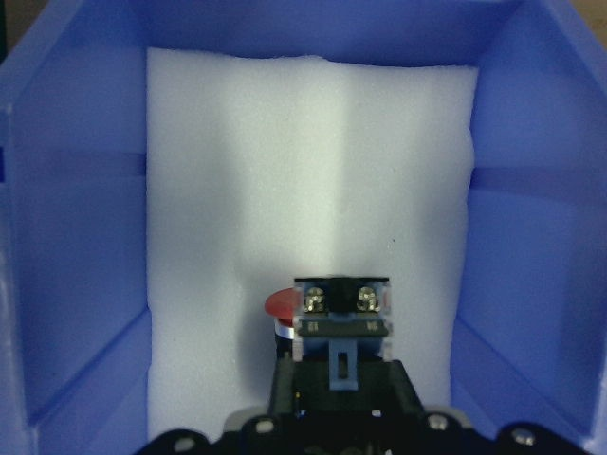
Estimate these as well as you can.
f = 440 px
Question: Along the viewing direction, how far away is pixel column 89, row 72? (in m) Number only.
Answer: 0.17

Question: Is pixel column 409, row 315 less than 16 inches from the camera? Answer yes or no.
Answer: Yes.

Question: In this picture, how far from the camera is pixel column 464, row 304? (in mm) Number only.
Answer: 251

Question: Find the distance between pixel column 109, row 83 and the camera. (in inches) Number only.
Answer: 7

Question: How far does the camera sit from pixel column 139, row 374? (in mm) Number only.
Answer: 238

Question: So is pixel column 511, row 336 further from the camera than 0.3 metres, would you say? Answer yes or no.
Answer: No.

